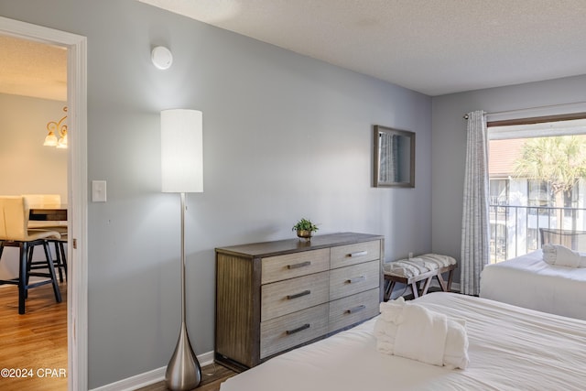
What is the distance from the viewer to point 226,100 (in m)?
2.98

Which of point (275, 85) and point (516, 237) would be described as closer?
point (275, 85)

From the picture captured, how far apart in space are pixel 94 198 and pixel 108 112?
0.51 m

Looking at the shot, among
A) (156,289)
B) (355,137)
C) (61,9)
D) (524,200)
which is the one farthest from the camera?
(524,200)

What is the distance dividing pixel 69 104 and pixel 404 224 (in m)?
3.67

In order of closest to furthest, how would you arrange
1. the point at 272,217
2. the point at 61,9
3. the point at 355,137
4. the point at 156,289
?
the point at 61,9 < the point at 156,289 < the point at 272,217 < the point at 355,137

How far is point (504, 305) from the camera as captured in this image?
2.26m

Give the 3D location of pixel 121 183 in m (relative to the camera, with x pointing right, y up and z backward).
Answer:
(-1.04, 0.07, -2.47)

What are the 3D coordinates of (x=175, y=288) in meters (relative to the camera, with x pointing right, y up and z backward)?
(-0.78, -0.62, -2.72)

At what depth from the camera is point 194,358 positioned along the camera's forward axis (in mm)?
2551

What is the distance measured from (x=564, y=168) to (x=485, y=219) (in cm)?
103

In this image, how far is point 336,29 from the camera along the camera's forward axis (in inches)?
117

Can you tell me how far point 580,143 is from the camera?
448cm

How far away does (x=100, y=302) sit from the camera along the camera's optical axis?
94.0 inches

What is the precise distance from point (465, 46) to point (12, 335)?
4.40 m

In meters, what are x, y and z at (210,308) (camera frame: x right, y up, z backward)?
(-0.59, -0.80, -2.90)

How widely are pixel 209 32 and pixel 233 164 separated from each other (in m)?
0.94

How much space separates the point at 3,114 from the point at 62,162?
2.99 feet

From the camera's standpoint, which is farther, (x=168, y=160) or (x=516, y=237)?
(x=516, y=237)

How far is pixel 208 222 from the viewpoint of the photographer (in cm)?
288

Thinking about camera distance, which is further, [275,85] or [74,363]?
[275,85]

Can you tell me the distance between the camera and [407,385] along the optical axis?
1352 mm

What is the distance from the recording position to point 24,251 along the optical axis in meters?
4.04
